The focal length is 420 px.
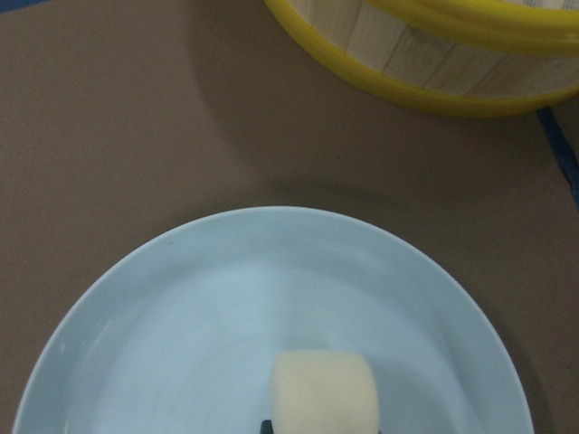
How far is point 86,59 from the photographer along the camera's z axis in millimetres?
191

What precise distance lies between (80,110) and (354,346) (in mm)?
157

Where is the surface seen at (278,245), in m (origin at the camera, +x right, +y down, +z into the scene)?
(-0.005, 0.011, 0.172)

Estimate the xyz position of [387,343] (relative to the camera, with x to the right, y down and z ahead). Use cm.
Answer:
(4.0, 5.1, 17.2)

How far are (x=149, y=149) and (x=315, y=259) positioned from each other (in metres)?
0.09

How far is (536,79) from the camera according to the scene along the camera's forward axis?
0.529 feet

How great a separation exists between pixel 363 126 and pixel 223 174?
67 millimetres

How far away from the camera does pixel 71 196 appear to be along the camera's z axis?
7.12 inches

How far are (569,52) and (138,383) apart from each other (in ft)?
0.65

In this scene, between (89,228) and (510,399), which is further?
(89,228)

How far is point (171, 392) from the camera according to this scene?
6.55 inches

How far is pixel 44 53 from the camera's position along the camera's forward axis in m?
0.19

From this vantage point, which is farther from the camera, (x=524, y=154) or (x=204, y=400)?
(x=524, y=154)

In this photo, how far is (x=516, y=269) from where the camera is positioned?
7.22 inches

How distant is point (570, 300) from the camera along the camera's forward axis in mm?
182

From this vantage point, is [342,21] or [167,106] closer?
[342,21]

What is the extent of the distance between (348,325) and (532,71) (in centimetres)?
12.0

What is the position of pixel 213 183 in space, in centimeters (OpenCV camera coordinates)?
(-3.4, -1.6, 18.4)

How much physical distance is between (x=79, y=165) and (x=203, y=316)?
8.5 cm

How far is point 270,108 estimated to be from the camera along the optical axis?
0.625 feet

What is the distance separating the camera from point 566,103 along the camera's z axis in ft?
0.64
